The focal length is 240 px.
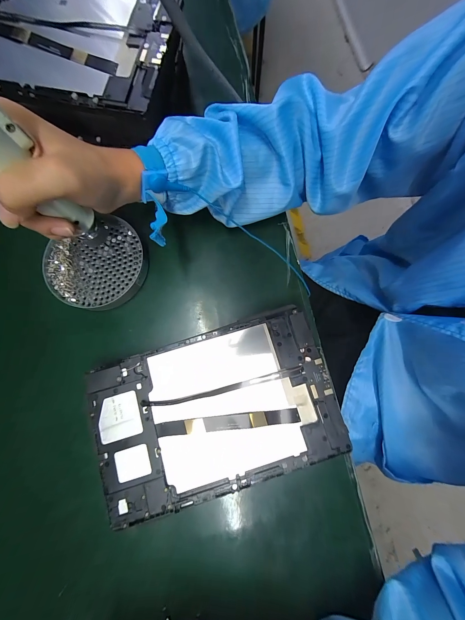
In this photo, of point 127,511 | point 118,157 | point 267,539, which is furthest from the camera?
point 267,539

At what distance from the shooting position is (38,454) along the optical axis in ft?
0.89

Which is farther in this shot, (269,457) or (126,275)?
(126,275)

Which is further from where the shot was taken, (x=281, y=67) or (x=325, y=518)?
(x=281, y=67)

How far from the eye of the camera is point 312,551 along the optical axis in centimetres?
25.0

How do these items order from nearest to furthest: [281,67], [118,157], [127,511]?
1. [118,157]
2. [127,511]
3. [281,67]

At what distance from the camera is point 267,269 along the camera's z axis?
1.003ft

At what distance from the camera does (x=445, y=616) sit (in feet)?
0.72

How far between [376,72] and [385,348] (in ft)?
0.99

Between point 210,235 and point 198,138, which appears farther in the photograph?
point 210,235

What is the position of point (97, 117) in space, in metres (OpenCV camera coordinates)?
(-0.127, -0.182, 0.221)

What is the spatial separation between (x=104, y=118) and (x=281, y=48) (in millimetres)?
1545

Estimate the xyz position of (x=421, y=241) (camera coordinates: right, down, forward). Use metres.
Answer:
(0.238, -0.087, 0.303)

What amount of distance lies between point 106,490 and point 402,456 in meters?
0.41

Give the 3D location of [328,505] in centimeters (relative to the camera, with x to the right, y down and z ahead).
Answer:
(10.4, 21.1, 26.3)

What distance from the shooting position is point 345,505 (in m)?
0.26

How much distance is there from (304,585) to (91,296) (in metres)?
0.37

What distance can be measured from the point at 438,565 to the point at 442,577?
0.01m

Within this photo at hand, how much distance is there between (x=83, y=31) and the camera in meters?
0.23

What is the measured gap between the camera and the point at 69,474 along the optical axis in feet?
0.88

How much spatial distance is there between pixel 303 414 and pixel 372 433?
0.761ft

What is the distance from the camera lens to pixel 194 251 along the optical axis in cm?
30.4

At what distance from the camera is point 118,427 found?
24.0cm
